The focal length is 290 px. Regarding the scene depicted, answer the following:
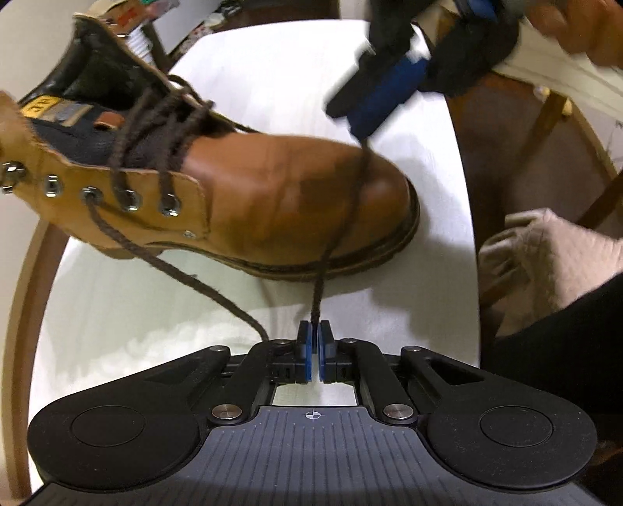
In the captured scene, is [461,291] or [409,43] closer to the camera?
[409,43]

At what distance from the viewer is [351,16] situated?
4.825 ft

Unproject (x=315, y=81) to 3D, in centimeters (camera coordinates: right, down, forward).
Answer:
(0.7, -21.9, 33.0)

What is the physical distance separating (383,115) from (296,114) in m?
0.192

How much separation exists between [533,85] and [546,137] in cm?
65.3

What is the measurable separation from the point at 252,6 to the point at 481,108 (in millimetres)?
2579

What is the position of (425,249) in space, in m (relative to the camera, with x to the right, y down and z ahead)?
(0.088, -0.002, 0.212)

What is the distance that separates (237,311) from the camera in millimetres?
207

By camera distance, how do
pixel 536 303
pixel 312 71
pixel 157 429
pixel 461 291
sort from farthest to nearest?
pixel 536 303 → pixel 312 71 → pixel 461 291 → pixel 157 429

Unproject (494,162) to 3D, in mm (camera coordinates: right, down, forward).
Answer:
(840, -410, 1088)

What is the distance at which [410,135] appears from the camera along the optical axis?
266mm

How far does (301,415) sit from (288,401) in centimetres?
13.2

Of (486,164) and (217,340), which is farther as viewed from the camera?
(486,164)

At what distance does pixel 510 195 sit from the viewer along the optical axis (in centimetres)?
101.2

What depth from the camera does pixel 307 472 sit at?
1.76 inches

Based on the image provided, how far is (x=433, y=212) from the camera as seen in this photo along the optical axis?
8.85 inches

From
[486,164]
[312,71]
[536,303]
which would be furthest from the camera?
[486,164]

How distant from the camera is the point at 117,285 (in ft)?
0.713

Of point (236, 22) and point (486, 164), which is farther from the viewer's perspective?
point (236, 22)

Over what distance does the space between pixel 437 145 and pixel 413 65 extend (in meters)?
0.149

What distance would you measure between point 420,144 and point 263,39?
1.173ft

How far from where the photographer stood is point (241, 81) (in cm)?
35.1

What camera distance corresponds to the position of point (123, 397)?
0.182 ft
